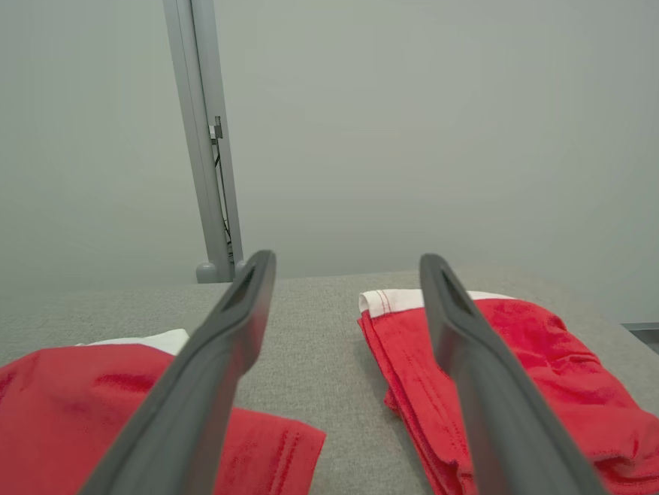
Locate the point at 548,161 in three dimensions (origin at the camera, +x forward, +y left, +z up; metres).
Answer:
(0.625, -0.389, 0.153)

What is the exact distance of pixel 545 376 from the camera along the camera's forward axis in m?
0.217

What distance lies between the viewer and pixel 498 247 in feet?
2.272

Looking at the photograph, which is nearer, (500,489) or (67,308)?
(500,489)

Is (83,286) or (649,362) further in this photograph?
(83,286)

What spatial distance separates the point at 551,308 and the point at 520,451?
0.343m

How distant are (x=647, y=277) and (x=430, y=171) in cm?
54.2

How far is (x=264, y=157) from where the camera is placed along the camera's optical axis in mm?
612

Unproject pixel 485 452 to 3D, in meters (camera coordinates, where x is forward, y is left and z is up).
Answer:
(0.065, -0.029, -0.038)

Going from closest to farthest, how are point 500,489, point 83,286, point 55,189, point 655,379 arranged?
1. point 500,489
2. point 655,379
3. point 55,189
4. point 83,286

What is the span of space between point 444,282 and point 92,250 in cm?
72.0

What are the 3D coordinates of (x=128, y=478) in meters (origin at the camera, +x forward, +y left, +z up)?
(0.055, 0.029, -0.034)

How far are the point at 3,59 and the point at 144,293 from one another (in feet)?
1.454

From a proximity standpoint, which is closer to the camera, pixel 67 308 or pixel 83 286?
pixel 67 308

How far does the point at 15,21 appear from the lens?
0.516 meters

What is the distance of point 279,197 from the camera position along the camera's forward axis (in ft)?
2.103

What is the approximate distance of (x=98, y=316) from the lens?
35.3 cm

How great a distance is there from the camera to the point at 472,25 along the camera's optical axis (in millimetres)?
537

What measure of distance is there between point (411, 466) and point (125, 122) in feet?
1.996

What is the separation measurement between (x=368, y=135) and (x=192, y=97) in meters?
0.278

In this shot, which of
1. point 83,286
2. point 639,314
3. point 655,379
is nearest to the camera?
point 655,379

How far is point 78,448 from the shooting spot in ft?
0.588

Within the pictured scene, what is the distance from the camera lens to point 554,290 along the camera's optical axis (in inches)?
14.98
